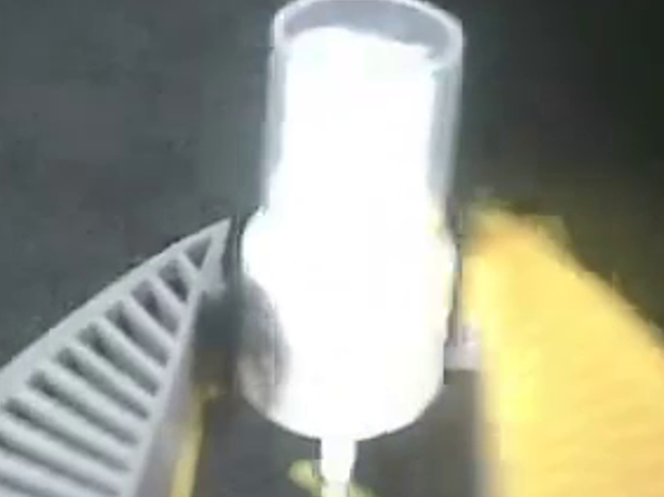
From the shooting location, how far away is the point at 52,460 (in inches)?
3.81

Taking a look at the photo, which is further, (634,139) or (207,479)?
(207,479)

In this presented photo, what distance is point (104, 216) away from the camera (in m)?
0.144

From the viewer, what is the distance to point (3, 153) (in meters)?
0.141

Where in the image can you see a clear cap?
(353, 195)

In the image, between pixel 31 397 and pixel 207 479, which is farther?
pixel 207 479

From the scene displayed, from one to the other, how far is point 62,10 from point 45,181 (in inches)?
0.95

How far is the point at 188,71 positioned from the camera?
13.3 cm

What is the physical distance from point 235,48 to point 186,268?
0.093 ft

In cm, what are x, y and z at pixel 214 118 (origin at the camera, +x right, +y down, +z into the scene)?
(-1.5, -1.7, 13.6)

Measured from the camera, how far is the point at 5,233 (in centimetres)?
14.7

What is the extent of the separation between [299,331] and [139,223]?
36mm

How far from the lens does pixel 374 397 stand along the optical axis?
12.3 centimetres

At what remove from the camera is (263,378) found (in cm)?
12.5

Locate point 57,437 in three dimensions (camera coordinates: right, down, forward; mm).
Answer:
(-24, 17, 99)

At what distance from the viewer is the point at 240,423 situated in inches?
6.28

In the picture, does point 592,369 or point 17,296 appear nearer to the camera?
point 592,369

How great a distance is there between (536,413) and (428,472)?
0.197ft
